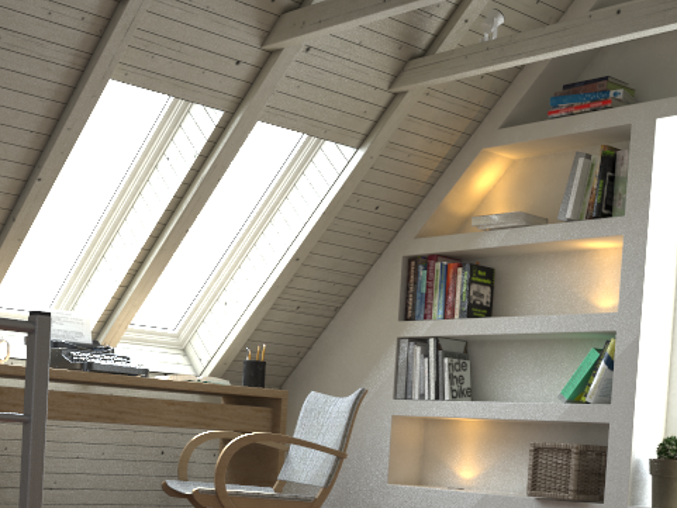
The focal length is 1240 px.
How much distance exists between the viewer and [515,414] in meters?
4.65

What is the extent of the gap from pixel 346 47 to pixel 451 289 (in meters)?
1.11

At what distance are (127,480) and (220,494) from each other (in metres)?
1.41

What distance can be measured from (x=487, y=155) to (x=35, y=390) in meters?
3.05

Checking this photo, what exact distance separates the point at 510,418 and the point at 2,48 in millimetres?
2227

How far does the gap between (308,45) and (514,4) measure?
0.81 meters

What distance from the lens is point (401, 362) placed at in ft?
16.8

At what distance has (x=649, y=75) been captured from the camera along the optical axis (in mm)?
4738

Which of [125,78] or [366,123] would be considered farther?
[366,123]

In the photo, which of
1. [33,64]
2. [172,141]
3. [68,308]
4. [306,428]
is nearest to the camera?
[33,64]

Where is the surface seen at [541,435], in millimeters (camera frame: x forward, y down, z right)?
(4800, 697, 786)

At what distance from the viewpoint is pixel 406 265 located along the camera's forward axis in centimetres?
521

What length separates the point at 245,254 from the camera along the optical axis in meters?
5.14

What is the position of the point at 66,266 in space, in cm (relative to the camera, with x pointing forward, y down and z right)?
(483, 5, -105)

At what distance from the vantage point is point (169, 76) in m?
4.12

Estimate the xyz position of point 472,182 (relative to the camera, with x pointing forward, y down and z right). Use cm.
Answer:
(509, -27, 53)

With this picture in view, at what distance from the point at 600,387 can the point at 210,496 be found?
60.8 inches

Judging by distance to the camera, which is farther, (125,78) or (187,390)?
(187,390)

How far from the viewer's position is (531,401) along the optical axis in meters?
4.86

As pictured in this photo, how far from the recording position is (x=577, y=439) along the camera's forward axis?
4679mm

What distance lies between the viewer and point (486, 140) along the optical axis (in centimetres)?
497

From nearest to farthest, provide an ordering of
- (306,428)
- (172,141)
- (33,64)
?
(33,64) → (306,428) → (172,141)

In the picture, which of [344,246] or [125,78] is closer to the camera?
[125,78]
